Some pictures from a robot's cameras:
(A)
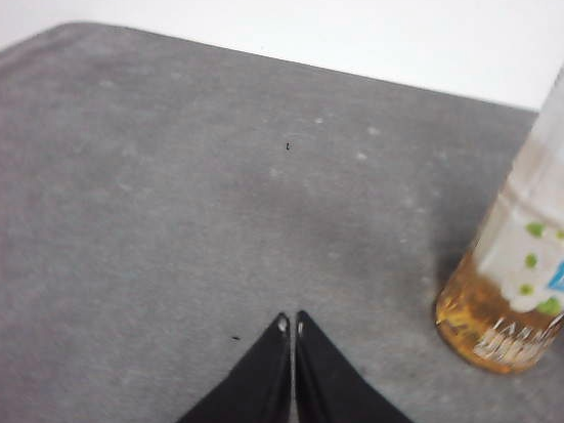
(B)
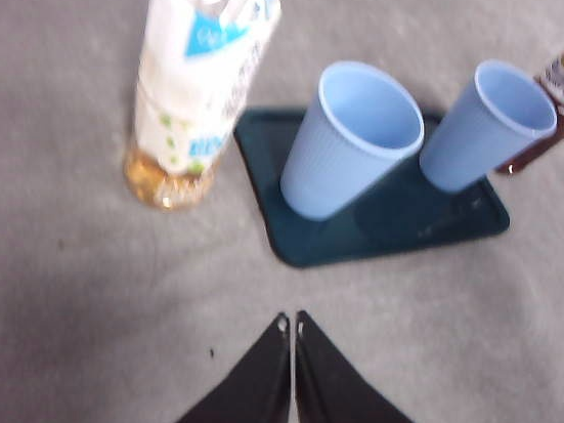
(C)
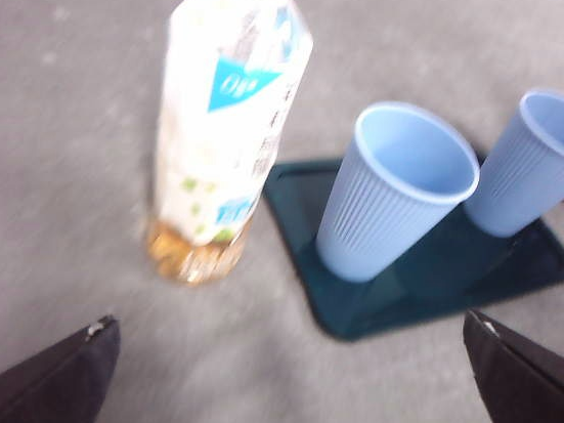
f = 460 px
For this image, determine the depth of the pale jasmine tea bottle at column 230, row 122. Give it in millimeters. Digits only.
208

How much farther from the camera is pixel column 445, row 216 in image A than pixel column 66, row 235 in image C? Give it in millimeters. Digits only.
90

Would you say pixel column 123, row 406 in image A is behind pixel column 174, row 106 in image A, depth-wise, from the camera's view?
no

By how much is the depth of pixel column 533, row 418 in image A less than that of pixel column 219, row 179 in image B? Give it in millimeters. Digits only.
137

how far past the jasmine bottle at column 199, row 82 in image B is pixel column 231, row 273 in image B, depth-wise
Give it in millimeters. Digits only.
96

